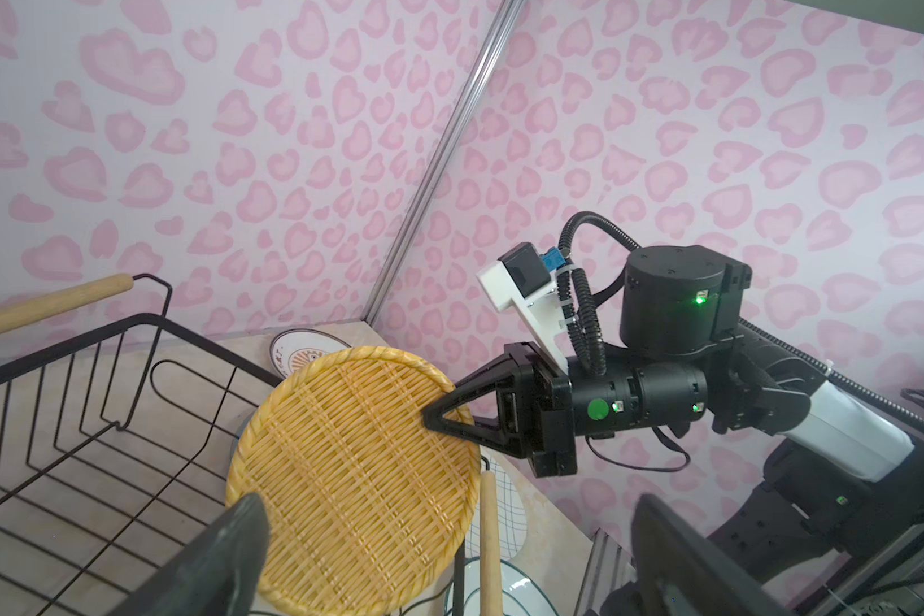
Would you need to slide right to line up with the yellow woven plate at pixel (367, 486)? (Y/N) N.
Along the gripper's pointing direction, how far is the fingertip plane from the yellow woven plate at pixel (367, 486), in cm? 13.4 centimetres.
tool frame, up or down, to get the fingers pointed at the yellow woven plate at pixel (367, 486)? Down.
